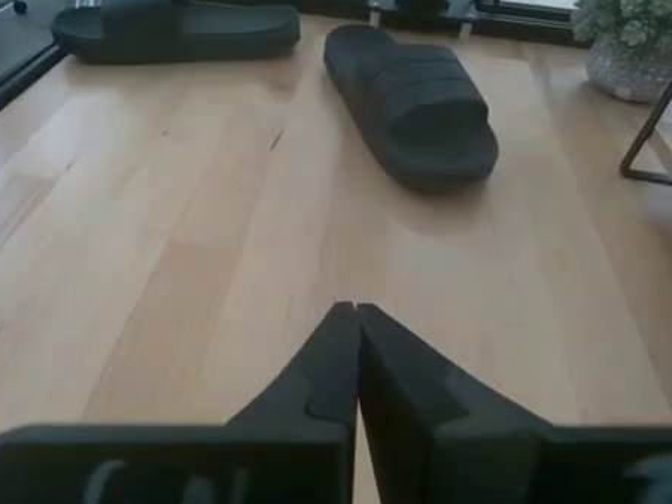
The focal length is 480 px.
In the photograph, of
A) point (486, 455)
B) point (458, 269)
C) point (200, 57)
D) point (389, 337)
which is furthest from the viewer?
point (200, 57)

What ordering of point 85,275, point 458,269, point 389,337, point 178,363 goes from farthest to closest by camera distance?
point 458,269 > point 85,275 > point 178,363 > point 389,337

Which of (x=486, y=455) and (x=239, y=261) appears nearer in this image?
(x=486, y=455)

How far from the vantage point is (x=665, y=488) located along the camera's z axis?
1.51 inches

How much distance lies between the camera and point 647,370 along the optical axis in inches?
10.58

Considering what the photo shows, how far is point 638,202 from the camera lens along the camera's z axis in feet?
1.224

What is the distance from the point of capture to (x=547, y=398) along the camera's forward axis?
251mm

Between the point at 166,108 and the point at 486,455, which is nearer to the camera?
the point at 486,455

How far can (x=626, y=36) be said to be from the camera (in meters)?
0.418

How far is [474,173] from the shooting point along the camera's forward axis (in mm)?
341

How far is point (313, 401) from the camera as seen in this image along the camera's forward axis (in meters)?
0.063

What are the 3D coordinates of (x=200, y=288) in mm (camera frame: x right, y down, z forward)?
(-78, 21, 275)

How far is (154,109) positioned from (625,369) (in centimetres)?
38.1

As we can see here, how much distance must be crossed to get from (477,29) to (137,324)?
51.5cm

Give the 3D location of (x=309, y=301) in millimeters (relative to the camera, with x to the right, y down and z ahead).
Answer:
(-16, 28, 277)

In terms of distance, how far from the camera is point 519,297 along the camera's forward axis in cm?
29.5

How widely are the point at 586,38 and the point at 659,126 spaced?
15.8 cm

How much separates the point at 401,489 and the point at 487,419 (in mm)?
27

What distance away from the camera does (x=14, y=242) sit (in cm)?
28.3

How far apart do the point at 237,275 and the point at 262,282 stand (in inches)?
0.63

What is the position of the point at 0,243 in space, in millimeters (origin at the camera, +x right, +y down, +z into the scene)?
(-201, -5, 281)

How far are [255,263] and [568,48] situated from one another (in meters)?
0.495

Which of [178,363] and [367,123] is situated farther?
[367,123]
